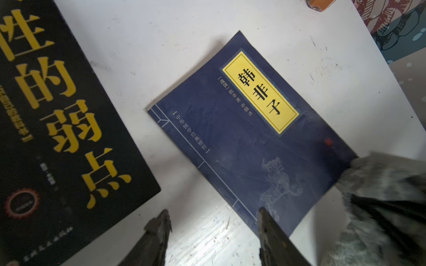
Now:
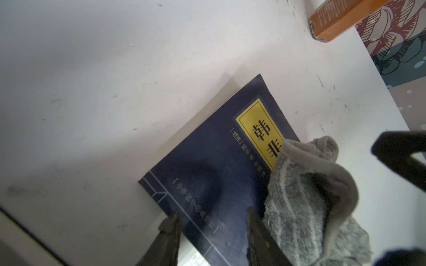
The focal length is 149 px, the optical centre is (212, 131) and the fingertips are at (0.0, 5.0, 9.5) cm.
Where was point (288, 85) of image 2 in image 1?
[281, 38]
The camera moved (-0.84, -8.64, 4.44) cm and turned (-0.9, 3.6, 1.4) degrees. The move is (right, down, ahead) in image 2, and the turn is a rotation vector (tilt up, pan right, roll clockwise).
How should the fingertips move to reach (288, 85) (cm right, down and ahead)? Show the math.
Same point in image 1: (281, 38)
Lens distortion: small, but non-square pixels can throw off triangulation
Estimated depth ~ 19.5 cm
Right of the camera ~ 9.9 cm
Down from the camera ~ -5.6 cm
Offset = (right, down, depth) - fingertips = (9.9, -5.6, 19.5) - (0.0, 5.0, 9.5) = (9.9, -10.6, 10.0) cm
Between the fingers? no
